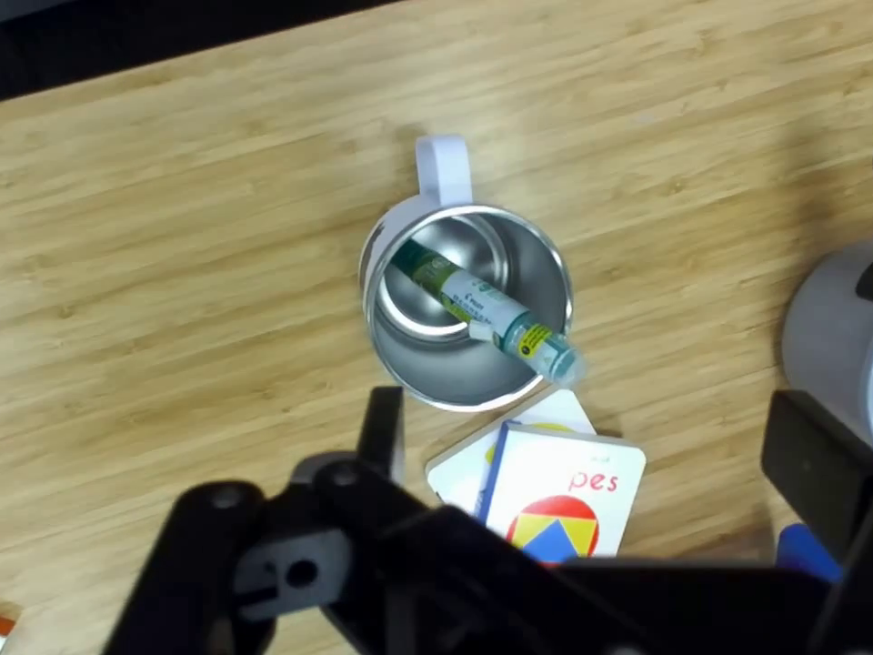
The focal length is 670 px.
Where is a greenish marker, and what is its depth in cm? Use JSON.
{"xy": [484, 304], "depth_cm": 29.2}
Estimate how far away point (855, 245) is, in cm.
40.0
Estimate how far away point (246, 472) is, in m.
0.379
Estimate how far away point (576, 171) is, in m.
0.369
